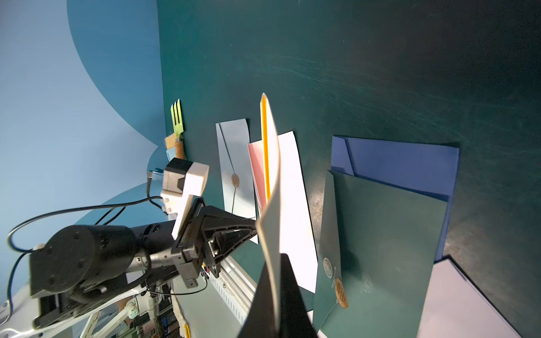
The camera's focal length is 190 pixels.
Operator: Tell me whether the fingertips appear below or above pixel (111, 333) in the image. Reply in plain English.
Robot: In the image, the fingertips are above pixel (111, 333).
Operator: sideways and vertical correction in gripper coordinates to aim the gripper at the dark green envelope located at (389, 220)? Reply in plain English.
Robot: It's 4.7 inches right and 1.9 inches down.
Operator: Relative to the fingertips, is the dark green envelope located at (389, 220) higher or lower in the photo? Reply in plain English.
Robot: In the photo, the dark green envelope located at (389, 220) appears higher than the fingertips.
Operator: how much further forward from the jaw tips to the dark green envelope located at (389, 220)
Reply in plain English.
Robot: Something like 3.3 inches.
